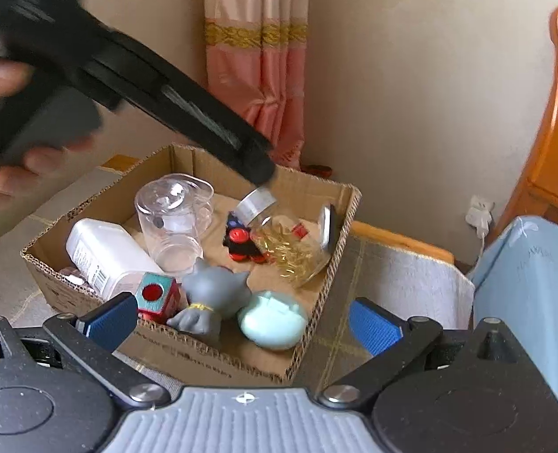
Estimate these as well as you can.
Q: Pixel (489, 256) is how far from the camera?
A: 0.834 m
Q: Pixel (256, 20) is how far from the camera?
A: 0.603 m
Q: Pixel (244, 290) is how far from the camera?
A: 0.269 m
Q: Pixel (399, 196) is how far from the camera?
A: 1.104 m
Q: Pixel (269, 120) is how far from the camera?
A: 0.770 m
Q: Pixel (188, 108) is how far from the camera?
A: 0.125 m
